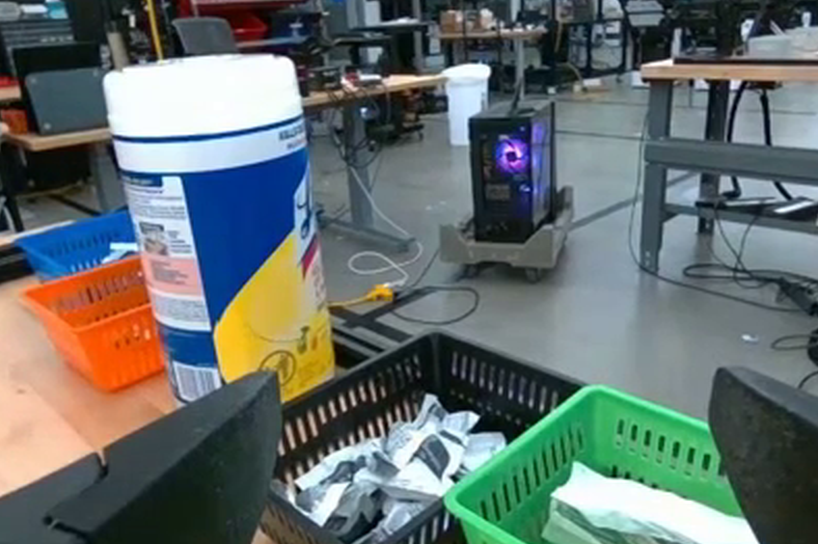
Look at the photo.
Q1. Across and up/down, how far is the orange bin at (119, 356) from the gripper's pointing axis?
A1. The in-plane displacement from the gripper axis to the orange bin at (119, 356) amounts to 218 mm to the left and 149 mm down.

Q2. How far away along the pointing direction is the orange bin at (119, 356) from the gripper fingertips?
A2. Estimated 303 mm.

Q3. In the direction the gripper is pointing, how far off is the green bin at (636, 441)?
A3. Around 173 mm forward.

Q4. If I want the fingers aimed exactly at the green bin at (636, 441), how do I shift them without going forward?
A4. You'd go 86 mm to the right and 127 mm down.

